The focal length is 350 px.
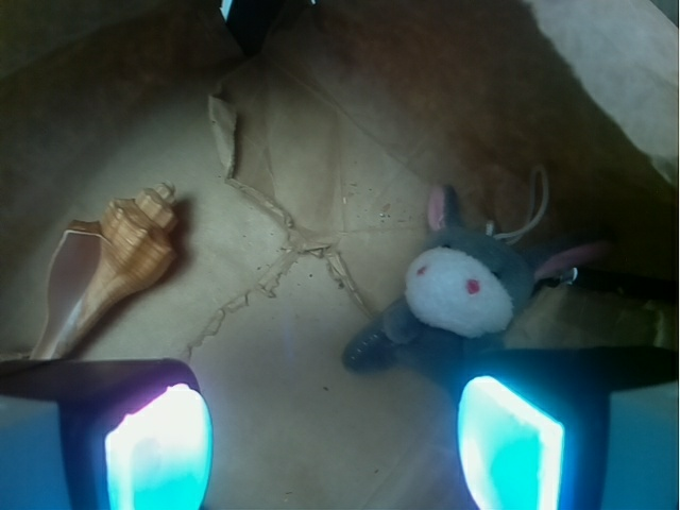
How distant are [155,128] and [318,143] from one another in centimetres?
6.8

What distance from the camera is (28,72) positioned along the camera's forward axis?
99 millimetres

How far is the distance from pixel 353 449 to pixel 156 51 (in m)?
0.18

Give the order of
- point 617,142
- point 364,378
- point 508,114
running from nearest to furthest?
1. point 617,142
2. point 508,114
3. point 364,378

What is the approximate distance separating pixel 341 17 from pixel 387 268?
0.325ft

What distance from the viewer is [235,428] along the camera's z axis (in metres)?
0.14

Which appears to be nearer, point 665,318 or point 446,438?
point 665,318

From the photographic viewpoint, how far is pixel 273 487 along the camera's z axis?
0.14 m

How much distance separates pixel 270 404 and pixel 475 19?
152mm

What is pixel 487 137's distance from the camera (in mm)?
130

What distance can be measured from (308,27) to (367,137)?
5.0cm

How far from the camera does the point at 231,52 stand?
14.5cm

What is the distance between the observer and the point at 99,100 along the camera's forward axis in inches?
5.03

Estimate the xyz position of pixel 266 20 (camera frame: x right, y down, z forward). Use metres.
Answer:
(-0.023, -0.097, 0.138)

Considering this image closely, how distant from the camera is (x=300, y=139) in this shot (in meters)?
0.15

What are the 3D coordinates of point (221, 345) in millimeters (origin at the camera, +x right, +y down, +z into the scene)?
(-42, 35, 143)

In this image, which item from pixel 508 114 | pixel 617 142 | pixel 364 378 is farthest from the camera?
pixel 364 378

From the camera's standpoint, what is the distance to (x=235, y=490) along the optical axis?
0.14 meters

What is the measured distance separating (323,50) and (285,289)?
99 mm

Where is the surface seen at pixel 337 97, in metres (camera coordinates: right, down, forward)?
(0.006, -0.069, 0.148)

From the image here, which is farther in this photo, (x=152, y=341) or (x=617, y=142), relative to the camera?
(x=152, y=341)

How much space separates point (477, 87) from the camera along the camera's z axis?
4.54 inches
